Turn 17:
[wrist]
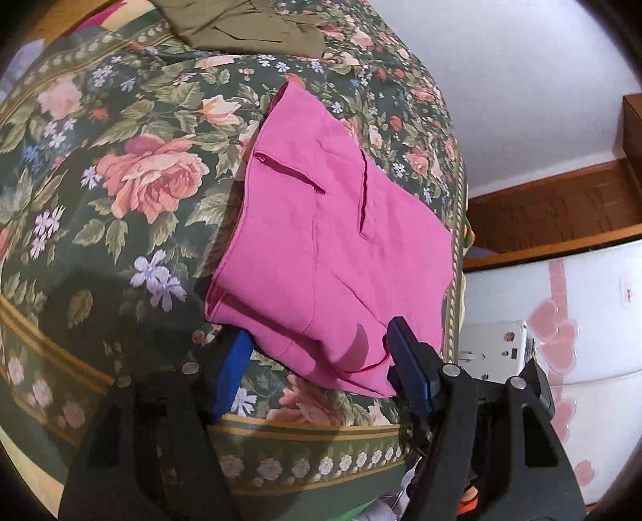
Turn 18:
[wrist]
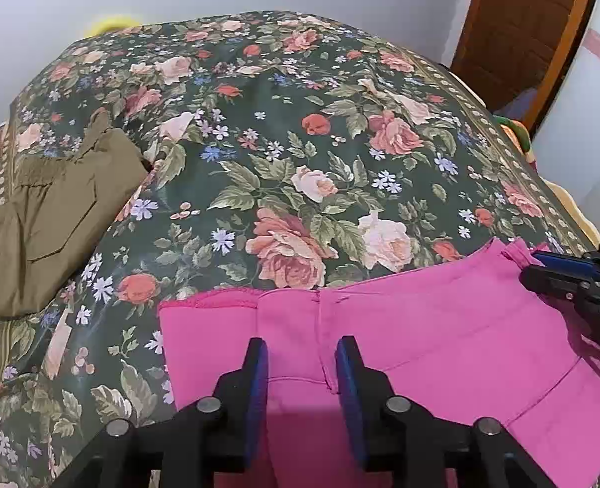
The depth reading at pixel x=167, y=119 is 24.4 centimetres.
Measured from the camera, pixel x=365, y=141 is 26.0 centimetres away.
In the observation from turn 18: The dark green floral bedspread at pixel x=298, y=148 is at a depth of 24.6 centimetres.
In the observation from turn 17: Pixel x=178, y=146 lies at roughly 11.4 centimetres from the camera.
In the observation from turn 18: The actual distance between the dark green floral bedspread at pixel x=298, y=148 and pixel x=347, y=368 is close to 19.4 centimetres.
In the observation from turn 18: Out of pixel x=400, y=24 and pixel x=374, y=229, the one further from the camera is pixel x=400, y=24.
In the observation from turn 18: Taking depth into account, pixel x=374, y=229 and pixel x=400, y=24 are 195.6 centimetres apart.
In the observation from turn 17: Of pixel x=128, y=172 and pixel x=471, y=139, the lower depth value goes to pixel x=128, y=172.
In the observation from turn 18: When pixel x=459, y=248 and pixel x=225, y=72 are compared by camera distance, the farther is pixel x=225, y=72.
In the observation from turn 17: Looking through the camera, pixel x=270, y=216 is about 10.6 centimetres away.
